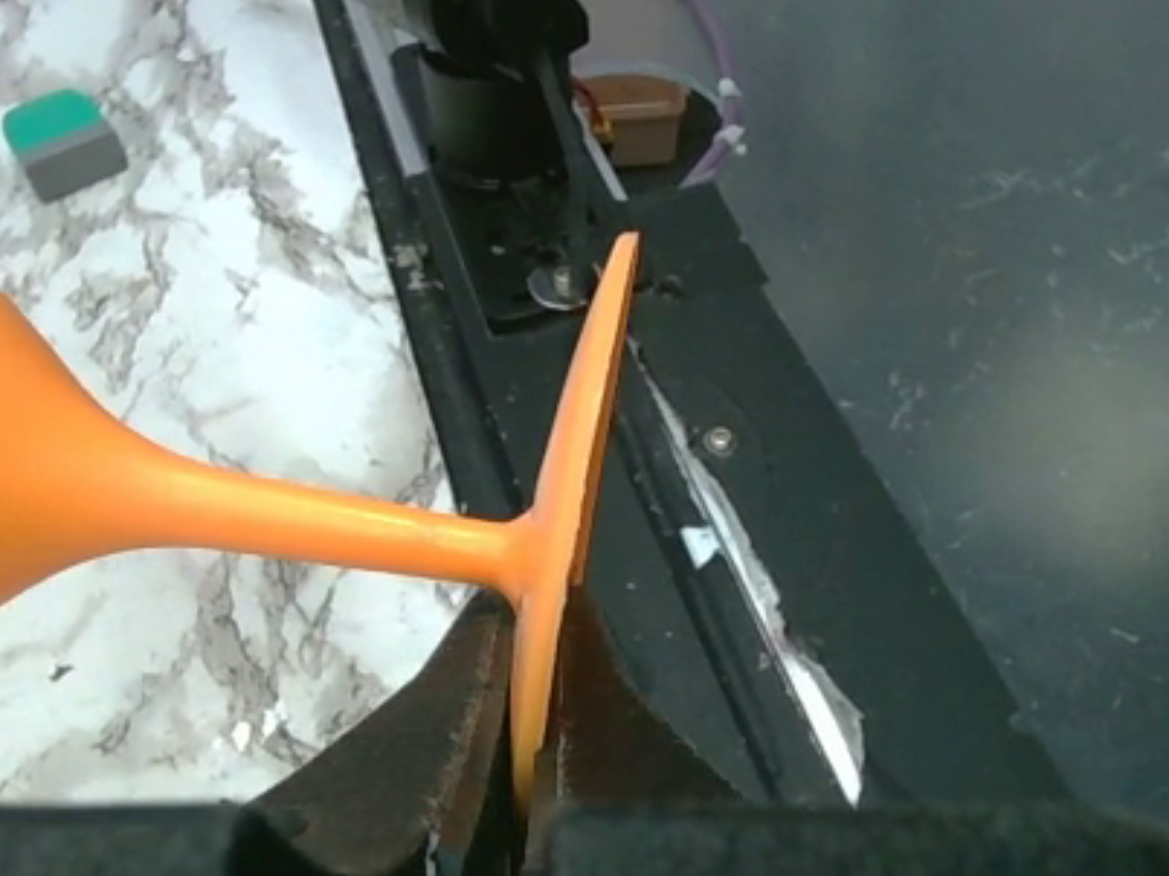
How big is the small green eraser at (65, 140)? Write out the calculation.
Actual span ≈ 3.9 cm
Edges: (21, 163), (102, 122)
Apparent span = √((102 - 21)² + (163 - 122)²) = 91 px
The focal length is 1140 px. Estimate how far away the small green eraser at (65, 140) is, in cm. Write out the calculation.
Depth = focal length × actual span / apparent span = 1140 × 3.9 / 91 = 48.9 cm
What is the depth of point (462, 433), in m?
0.428
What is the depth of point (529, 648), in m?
0.112
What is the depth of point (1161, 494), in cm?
39.7
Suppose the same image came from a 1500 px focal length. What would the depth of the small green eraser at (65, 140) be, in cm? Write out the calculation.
Depth = focal length × actual span / apparent span = 1500 × 3.9 / 91 = 64.3 cm
